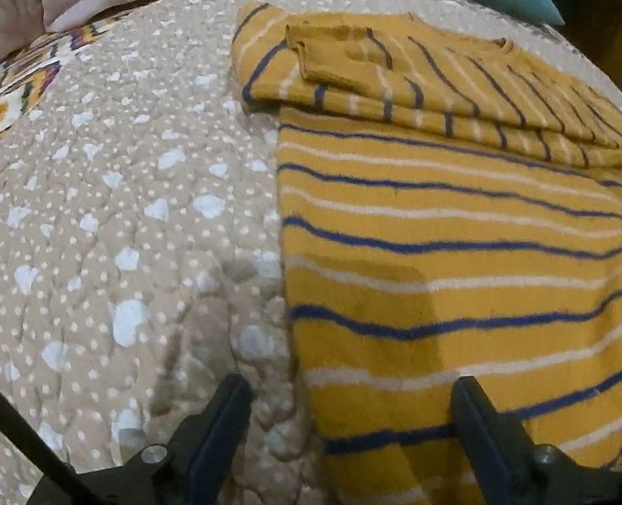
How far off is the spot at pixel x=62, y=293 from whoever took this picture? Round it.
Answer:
Approx. 0.12 m.
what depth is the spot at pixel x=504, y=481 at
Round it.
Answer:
Approx. 0.06 m.
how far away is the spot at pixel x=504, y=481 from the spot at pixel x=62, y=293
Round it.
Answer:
Approx. 0.16 m.
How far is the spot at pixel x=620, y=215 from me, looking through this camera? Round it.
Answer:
Approx. 0.20 m.
